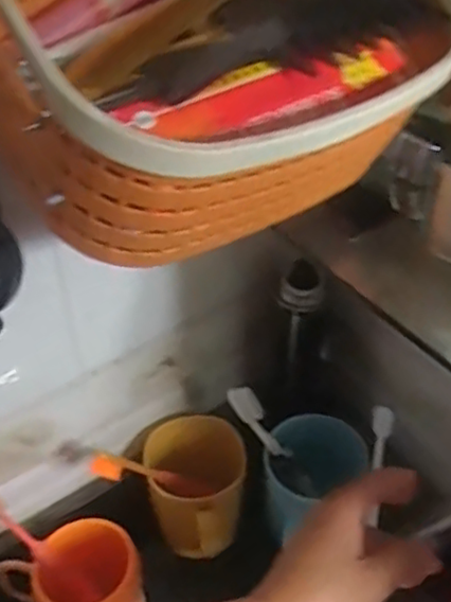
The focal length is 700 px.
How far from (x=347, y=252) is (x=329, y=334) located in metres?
0.172

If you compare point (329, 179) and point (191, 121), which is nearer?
point (191, 121)

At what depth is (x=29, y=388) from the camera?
1.650 ft

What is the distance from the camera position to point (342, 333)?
1.903 feet

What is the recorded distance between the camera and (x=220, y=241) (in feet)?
1.085

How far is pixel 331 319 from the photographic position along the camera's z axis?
1.898 feet

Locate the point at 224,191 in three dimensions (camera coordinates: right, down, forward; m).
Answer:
(0.000, -0.044, 0.278)

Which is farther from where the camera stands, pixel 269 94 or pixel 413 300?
pixel 413 300

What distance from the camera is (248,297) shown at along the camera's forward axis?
59.5cm

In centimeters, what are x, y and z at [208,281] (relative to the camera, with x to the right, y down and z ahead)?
(-1.4, -1.6, 55.7)

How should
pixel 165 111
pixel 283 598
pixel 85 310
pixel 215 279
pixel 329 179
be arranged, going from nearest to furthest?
1. pixel 165 111
2. pixel 329 179
3. pixel 283 598
4. pixel 85 310
5. pixel 215 279

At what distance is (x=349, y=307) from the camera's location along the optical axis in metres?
0.571

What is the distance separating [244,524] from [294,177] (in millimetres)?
438

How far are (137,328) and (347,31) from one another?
29.5cm

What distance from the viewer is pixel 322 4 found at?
0.324 meters

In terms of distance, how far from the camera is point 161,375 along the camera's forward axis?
591 millimetres

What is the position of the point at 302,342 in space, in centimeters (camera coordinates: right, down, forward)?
(6.5, 3.5, 59.1)

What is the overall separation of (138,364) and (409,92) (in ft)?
1.113

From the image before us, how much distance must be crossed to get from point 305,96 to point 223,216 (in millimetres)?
62

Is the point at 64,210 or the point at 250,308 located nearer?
the point at 64,210

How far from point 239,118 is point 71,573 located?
1.300 ft

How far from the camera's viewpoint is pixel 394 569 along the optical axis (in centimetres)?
41.2

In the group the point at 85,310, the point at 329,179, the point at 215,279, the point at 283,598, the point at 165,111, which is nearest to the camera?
the point at 165,111
